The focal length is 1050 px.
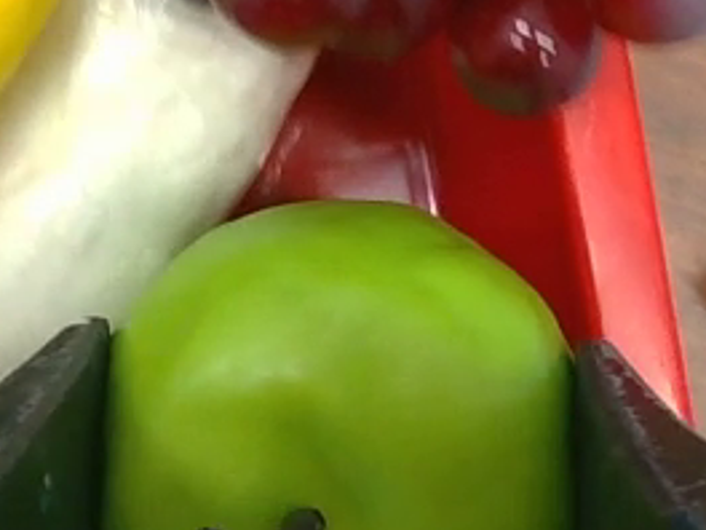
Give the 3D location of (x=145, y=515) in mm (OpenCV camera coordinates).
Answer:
(-24, 29, 127)

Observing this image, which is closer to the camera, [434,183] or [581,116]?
[581,116]

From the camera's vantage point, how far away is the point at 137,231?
158 mm

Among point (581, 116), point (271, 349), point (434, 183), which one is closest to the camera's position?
point (271, 349)

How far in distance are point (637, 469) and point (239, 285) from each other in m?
0.053

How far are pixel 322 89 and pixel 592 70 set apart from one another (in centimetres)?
9.5

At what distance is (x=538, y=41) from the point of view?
128 mm

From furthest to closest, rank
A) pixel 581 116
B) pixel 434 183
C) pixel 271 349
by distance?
pixel 434 183, pixel 581 116, pixel 271 349

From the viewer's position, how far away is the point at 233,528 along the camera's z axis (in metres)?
0.124

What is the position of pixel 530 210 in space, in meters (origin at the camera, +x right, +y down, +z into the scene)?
(0.029, -0.009, 0.168)

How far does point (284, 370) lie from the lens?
0.123m

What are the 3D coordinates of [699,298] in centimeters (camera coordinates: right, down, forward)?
(7.8, 0.7, 23.1)

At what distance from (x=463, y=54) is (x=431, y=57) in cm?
7.5

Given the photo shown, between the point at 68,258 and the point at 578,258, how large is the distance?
0.248 feet

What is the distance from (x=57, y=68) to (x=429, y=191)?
0.095 metres

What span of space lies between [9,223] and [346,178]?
84 mm

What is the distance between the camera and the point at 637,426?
0.109 m

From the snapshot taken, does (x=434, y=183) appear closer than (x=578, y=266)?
No

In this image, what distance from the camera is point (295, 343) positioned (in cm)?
12.4

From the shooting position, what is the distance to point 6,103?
151 mm

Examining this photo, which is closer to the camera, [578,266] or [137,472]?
[137,472]

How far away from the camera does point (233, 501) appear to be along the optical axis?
12.4cm

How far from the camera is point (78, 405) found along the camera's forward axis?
0.124 metres
